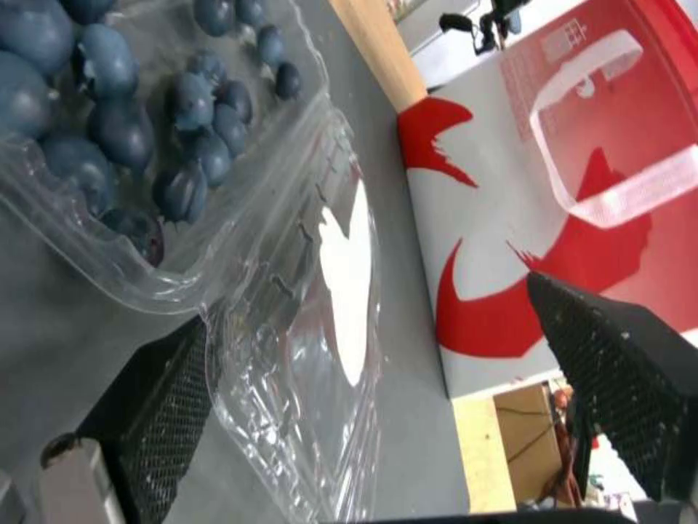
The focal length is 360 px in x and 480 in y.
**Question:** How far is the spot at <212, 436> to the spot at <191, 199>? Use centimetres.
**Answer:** 7.1 centimetres.

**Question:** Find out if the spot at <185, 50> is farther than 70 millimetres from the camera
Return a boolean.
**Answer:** True

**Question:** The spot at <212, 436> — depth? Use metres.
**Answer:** 0.139 metres.

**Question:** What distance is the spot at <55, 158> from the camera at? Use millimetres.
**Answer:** 109 millimetres.

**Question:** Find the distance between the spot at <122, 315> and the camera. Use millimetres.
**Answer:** 121 millimetres.

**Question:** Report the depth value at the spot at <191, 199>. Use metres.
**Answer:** 0.141 metres.

